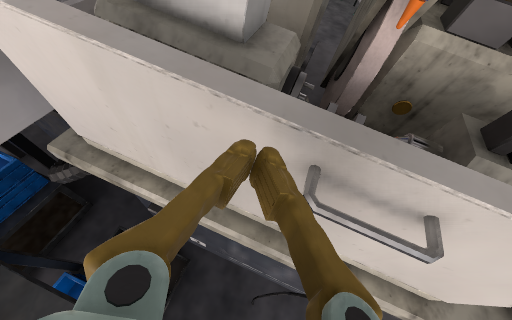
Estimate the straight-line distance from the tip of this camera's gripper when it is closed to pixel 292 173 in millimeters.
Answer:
96

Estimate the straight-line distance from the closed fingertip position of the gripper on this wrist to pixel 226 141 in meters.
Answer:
0.093

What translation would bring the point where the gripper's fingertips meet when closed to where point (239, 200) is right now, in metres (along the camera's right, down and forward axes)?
(-0.026, 0.069, 0.205)

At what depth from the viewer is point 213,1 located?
0.813ft

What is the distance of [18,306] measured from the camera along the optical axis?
414 millimetres

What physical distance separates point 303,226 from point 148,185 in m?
0.392

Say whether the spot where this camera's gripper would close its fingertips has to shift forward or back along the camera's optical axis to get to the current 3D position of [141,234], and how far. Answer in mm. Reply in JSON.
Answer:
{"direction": "back", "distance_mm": 75}

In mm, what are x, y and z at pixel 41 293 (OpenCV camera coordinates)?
(-466, 290, 430)

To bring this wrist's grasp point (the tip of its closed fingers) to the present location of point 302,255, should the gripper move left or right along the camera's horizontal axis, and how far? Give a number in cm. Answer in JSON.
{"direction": "right", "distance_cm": 2.2}

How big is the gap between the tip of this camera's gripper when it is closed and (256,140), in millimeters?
68

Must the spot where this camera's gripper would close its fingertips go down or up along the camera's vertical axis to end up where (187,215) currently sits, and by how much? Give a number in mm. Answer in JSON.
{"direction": "down", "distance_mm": 20}

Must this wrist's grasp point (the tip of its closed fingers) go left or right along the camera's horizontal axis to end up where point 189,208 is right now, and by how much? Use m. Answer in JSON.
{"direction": "left", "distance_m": 0.023}

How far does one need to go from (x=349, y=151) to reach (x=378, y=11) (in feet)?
1.202

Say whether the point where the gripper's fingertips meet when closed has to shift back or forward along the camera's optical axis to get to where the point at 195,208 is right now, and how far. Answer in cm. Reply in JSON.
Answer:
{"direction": "back", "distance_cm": 5.9}

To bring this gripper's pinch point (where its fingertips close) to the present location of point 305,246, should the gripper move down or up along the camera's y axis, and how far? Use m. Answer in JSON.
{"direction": "down", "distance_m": 0.036}

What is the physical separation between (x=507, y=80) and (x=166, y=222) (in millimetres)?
611

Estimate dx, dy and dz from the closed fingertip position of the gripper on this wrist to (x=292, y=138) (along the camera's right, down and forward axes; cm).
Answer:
(3.5, -2.0, 4.3)

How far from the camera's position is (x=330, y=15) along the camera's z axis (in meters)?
3.472

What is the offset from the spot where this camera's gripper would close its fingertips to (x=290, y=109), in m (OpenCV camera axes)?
(0.032, -0.045, 0.039)

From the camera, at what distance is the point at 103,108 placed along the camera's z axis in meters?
0.270
